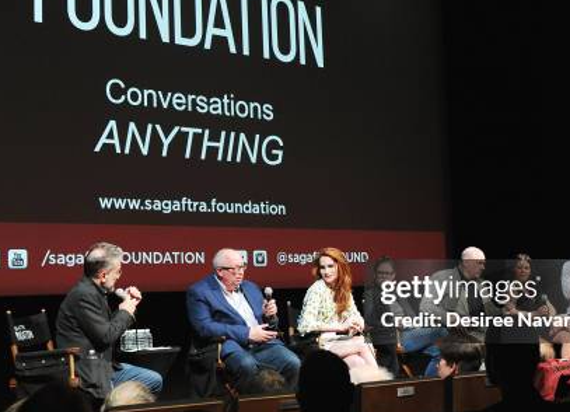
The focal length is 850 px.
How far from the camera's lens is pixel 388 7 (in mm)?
6495

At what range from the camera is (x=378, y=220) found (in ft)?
20.3

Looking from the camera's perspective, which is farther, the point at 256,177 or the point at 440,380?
the point at 256,177

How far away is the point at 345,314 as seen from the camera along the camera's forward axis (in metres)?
4.88

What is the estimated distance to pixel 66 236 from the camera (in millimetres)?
4771

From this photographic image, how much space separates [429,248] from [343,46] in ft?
5.40

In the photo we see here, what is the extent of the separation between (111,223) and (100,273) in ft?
2.66

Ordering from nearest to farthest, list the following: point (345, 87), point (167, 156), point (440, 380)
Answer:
point (440, 380)
point (167, 156)
point (345, 87)

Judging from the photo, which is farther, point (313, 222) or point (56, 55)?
point (313, 222)

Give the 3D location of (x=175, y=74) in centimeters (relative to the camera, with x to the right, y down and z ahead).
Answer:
(-68, -82, 529)

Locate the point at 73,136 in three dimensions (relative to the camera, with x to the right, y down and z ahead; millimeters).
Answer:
(-1210, -397, 4867)

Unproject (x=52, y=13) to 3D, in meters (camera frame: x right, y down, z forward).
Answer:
(-1.32, -1.09, 4.82)

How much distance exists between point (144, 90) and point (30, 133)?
77 centimetres

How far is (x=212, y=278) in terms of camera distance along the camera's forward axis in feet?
15.4

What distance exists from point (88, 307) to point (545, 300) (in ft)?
10.3

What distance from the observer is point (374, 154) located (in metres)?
6.24

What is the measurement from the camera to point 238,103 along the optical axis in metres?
5.55

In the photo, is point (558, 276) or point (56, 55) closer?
point (56, 55)

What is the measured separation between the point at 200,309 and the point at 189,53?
1.72m

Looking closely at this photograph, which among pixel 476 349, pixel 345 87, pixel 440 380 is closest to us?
pixel 440 380

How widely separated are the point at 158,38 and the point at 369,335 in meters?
2.23

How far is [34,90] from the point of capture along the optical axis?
4.76 meters

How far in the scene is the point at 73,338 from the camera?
4.09 metres
